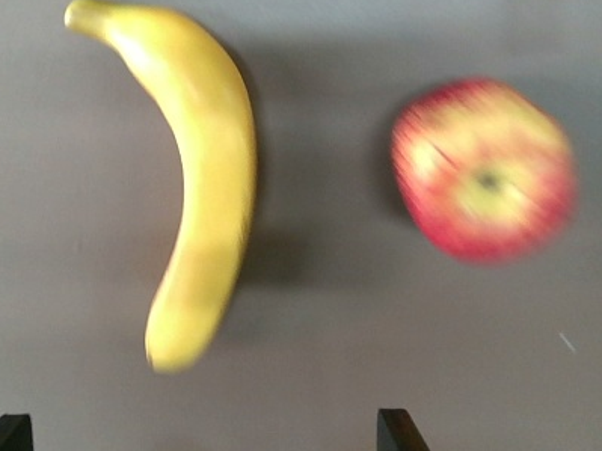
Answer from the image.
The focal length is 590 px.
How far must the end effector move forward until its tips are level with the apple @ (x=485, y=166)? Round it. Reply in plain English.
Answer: Ignoring sideways offset, the apple @ (x=485, y=166) is ahead of the fingertips along the gripper's axis by 0.06 meters.
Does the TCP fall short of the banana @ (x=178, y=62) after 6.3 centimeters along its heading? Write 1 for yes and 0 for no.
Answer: 1
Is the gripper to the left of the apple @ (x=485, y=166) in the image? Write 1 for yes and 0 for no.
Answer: 1
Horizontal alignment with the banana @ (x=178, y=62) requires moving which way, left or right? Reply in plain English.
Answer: Relative to the gripper, the banana @ (x=178, y=62) is on the left.
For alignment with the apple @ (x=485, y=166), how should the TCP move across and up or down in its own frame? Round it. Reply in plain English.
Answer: The alignment correction needed for the apple @ (x=485, y=166) in the gripper's own frame is 0.10 meters right and 0.07 meters up.
